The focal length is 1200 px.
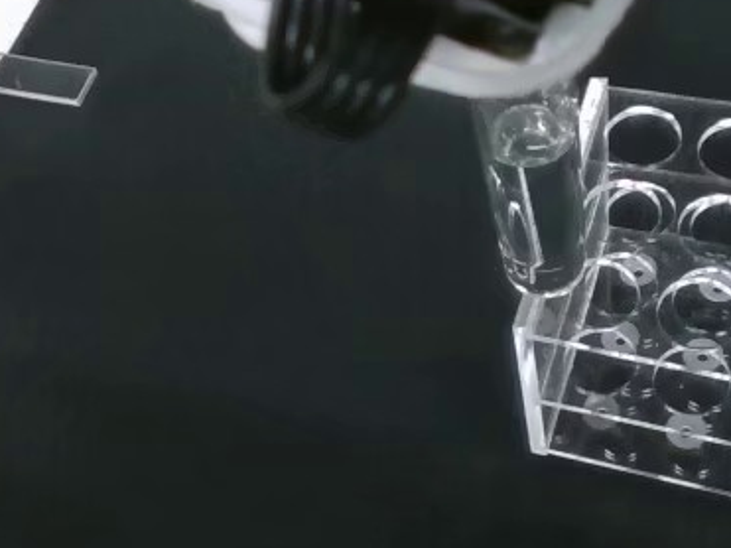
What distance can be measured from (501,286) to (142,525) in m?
0.13

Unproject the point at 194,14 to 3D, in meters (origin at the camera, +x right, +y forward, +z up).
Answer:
(-0.067, 0.472, 0.101)

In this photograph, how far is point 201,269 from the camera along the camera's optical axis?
407mm

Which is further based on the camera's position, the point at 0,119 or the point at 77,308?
the point at 0,119

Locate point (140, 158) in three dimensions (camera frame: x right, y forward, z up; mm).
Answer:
(-82, 438, 42)

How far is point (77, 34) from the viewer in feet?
1.57

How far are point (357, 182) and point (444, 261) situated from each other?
0.05 metres

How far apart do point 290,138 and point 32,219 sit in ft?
0.32

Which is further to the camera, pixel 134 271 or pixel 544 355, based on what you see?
pixel 134 271

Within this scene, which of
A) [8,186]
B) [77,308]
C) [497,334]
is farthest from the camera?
[8,186]

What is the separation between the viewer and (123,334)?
398mm

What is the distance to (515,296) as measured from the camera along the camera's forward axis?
0.38m

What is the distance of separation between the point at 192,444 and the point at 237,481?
20 millimetres

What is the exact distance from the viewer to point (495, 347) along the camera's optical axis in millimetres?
372

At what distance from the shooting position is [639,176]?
14.83 inches

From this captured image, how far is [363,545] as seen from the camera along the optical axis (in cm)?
34.5

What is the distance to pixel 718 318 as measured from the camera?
35.2 centimetres

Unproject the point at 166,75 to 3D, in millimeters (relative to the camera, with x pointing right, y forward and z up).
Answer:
(-76, 458, 75)

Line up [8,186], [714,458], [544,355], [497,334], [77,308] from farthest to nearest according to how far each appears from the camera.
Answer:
[8,186] → [77,308] → [497,334] → [714,458] → [544,355]

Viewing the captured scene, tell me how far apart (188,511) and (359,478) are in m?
0.05

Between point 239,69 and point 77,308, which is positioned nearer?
point 77,308

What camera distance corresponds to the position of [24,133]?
0.46 meters

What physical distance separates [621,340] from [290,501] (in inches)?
4.28
